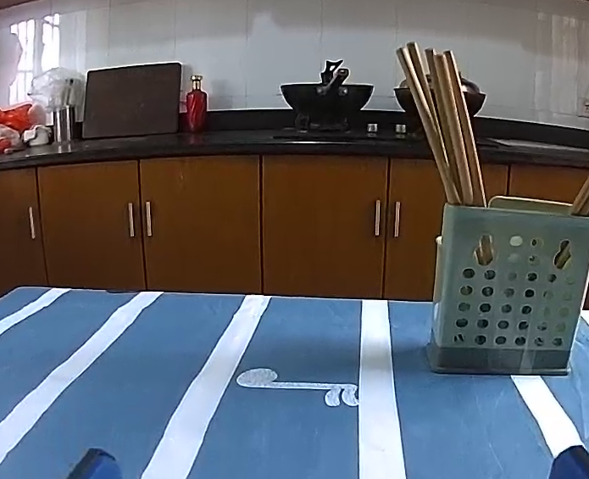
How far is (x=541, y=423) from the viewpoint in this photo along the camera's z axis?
0.331m

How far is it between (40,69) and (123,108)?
514mm

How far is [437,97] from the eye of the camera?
0.345 metres

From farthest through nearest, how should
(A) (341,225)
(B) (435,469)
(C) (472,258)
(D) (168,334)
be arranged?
(A) (341,225) > (D) (168,334) > (C) (472,258) > (B) (435,469)

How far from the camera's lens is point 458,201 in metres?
0.382

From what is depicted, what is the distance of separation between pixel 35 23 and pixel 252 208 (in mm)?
1471

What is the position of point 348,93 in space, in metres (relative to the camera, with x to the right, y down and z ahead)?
(0.170, -0.480, 1.655)

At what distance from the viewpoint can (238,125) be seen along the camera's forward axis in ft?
6.765

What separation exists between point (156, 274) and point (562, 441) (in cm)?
146.6

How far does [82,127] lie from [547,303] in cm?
203.6

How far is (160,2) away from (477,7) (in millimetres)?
1296

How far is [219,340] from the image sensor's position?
0.480 meters

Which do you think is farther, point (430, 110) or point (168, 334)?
point (168, 334)

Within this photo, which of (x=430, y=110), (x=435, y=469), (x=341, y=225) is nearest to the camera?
(x=435, y=469)

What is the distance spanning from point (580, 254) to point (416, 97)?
7.25 inches

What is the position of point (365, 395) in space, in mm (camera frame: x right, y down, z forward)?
(54, 118, 381)

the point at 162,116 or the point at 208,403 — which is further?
the point at 162,116

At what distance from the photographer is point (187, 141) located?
1681 millimetres

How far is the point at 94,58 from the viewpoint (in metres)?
2.045

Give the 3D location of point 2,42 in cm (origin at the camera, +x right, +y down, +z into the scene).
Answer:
(-136.4, -95.7, 204.4)

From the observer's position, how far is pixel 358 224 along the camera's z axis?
1566 mm

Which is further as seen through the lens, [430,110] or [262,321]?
[262,321]

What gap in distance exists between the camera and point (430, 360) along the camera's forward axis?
0.430 metres
